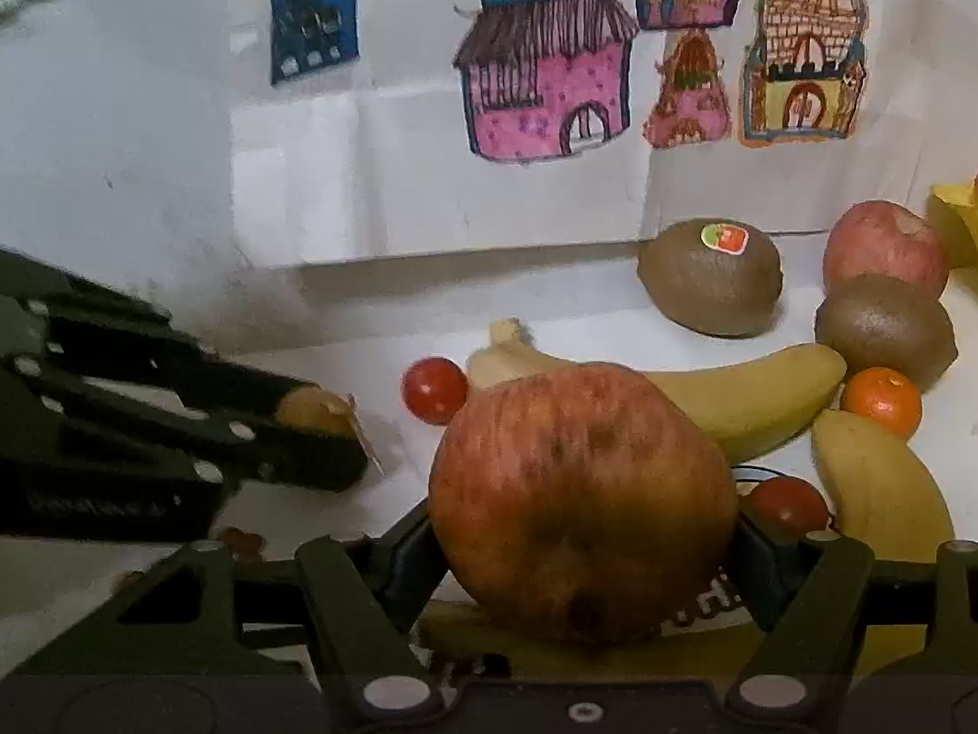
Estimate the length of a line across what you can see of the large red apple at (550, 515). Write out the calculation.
Actual size ≈ 5.6 cm
Endpoints: (440, 544), (729, 468)
Size in the image = √((729 - 440)² + (544 - 468)²) = 299 px
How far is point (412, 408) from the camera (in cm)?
22.9
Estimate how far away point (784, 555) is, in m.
0.100
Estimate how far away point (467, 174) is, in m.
0.262
